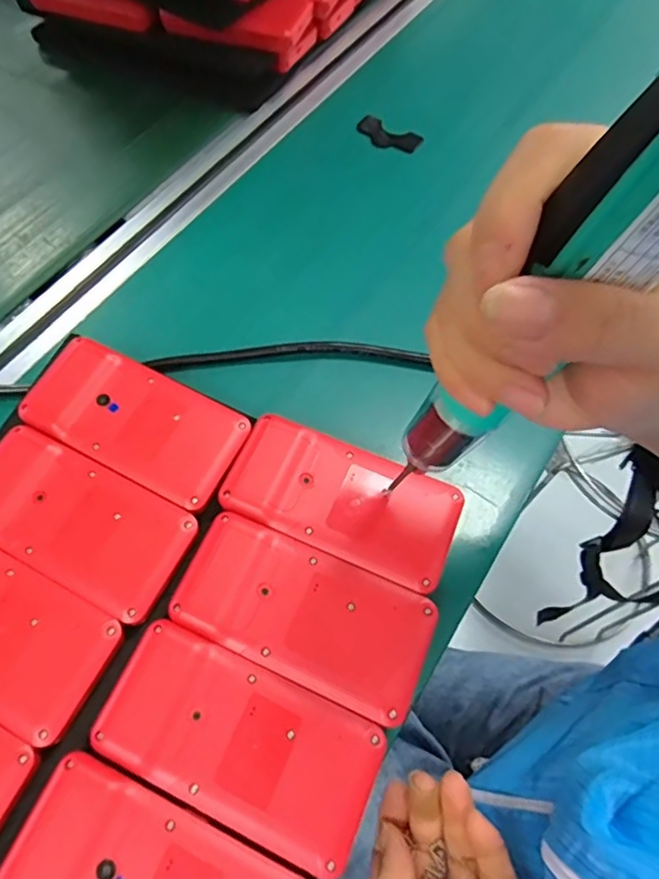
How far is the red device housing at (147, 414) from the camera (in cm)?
32.7
